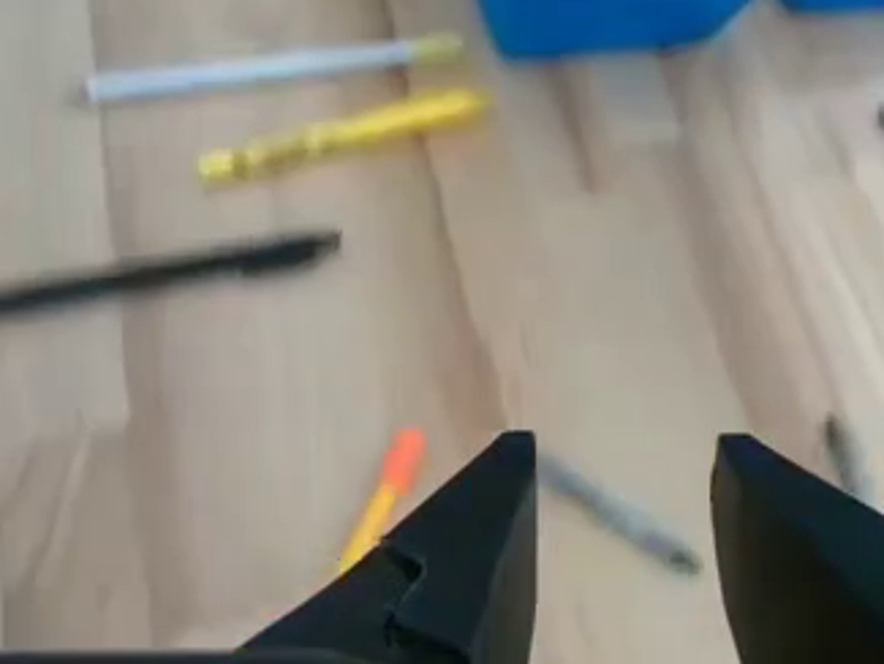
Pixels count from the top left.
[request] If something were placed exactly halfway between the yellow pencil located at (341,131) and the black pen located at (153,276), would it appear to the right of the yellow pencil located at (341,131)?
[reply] no
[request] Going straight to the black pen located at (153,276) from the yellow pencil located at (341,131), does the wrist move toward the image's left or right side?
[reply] left
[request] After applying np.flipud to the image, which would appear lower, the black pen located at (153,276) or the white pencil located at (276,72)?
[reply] the white pencil
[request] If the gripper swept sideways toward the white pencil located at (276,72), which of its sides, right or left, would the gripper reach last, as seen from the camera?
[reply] left
